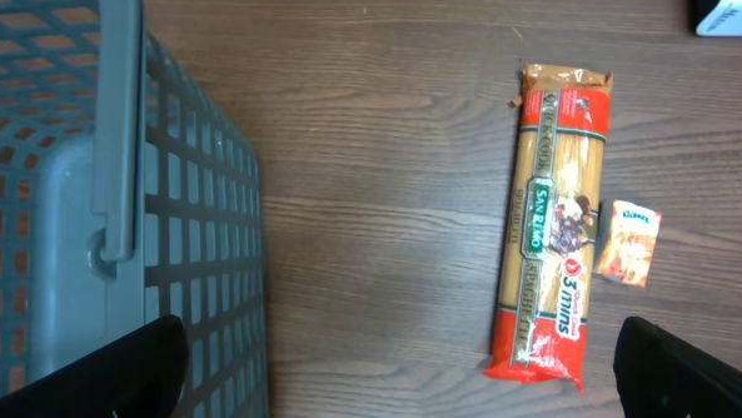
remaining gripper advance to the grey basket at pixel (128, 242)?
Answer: Roughly 0.069 metres ahead of the tips.
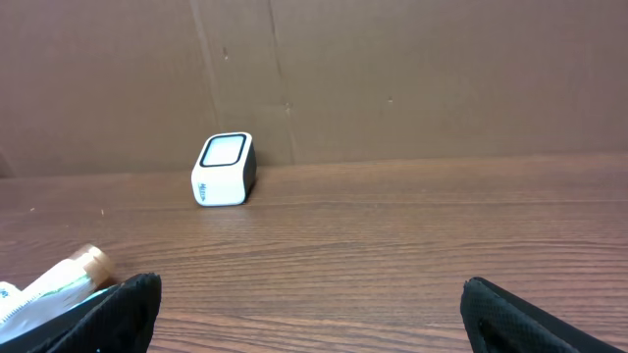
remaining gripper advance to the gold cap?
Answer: Roughly 0.208 metres ahead of the tips.
